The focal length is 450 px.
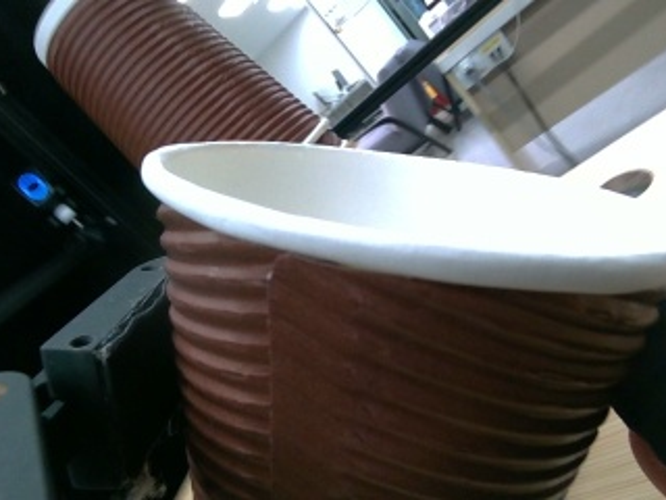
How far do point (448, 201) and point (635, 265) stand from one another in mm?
95

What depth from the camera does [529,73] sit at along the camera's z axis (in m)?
1.34

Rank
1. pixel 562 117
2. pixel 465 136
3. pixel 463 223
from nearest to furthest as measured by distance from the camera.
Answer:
1. pixel 463 223
2. pixel 562 117
3. pixel 465 136

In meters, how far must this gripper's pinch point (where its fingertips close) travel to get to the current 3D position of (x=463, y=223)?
0.04

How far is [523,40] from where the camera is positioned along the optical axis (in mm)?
1305

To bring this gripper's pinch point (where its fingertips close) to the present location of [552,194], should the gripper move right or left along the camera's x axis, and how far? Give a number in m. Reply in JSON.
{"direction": "right", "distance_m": 0.047}

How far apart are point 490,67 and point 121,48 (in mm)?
1384

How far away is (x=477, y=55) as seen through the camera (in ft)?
4.42

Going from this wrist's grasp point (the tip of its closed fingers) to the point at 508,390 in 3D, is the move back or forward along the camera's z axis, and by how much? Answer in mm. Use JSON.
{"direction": "back", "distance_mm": 55}

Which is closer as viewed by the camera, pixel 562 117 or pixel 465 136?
pixel 562 117

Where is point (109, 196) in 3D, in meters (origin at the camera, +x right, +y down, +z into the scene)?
(-0.661, -0.158, 1.359)

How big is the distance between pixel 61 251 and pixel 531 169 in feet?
4.88

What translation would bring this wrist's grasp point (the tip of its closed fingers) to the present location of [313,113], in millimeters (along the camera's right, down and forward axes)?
(-22, -70, 98)

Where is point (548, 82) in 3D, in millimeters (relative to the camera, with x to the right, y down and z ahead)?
(655, -509, 1344)

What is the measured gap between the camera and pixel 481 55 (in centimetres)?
134.4

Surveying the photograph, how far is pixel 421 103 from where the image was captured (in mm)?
3461

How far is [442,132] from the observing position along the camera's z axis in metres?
3.58

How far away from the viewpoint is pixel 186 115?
18.8cm

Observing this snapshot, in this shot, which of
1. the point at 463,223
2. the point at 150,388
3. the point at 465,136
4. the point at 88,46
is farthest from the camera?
the point at 465,136

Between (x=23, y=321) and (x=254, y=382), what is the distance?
131.4 centimetres

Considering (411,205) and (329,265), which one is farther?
(411,205)

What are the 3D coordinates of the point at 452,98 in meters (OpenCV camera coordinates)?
(0.949, -1.192, 3.533)

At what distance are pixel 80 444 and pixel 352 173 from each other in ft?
0.35

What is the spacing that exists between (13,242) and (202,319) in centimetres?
144.1

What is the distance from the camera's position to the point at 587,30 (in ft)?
4.14

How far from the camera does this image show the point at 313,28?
331.7cm

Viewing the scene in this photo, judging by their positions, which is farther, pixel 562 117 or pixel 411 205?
pixel 562 117
